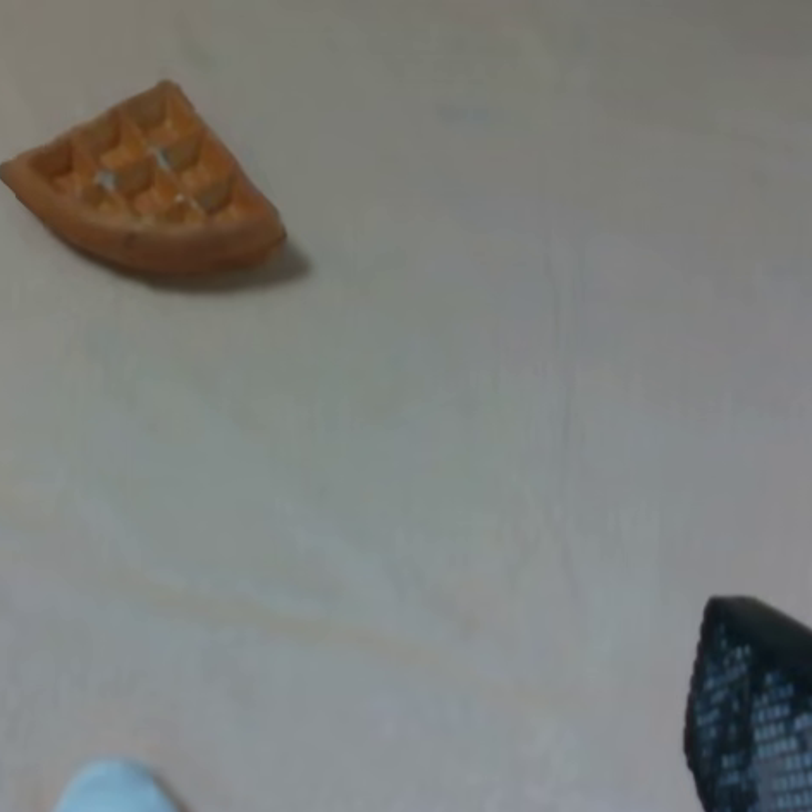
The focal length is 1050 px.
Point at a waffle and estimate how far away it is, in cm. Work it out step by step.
Pixel: (138, 184)
Endpoints: (83, 124), (200, 272)
Span in the image = √((200 − 83)² + (272 − 124)²) = 189 px
Physical span ≈ 7.3 cm
Depth = focal length × physical span ÷ span in the image = 1050 × 7.3 ÷ 189 = 40.6 cm
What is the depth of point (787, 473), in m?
0.44
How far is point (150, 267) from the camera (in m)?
0.42
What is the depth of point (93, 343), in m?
0.42
